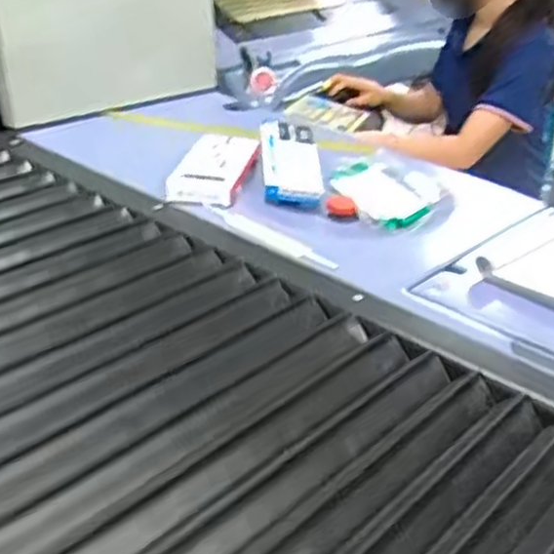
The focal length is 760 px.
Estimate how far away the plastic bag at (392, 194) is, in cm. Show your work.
Opposite edges: (328, 182), (433, 207)
Physical size: about 13.3 cm
Apparent size = sqrt((433 - 328)^2 + (207 - 182)^2) = 108 px
Depth = focal length * physical size / apparent size = 760 * 13.3 / 108 = 93.6 cm
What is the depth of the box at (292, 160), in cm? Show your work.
Opposite edges: (288, 121), (296, 207)
Physical size: about 10.6 cm
Apparent size = sqrt((296 - 288)^2 + (207 - 121)^2) = 86 px
Depth = focal length * physical size / apparent size = 760 * 10.6 / 86 = 93.7 cm
